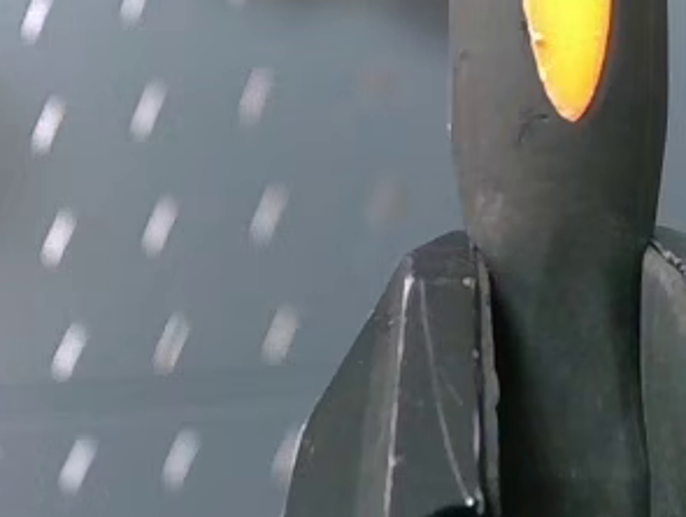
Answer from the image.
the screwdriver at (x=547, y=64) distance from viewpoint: 86 mm
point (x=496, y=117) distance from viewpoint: 90 mm
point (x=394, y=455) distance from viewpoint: 67 mm
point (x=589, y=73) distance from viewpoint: 86 mm
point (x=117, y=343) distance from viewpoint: 201 mm
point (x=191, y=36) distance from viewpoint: 189 mm
